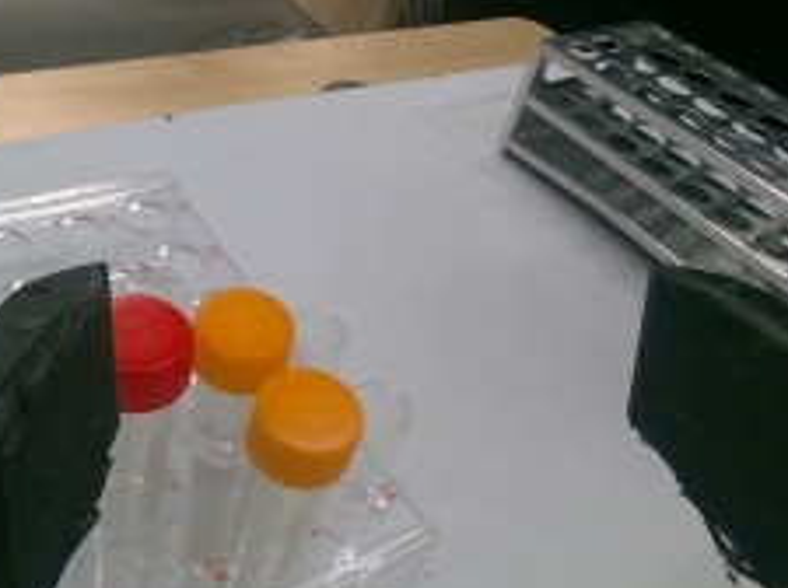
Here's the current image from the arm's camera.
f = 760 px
<question>Which side edge of the image does the orange cap at column 306, row 428 manage to be nearer to than the red cap at column 152, row 327, left or right?</question>
<answer>right</answer>
<question>A crop window starts centred on the image; to bring it closer to the red cap at column 152, row 327, should it slide left or right?</question>
<answer>left</answer>
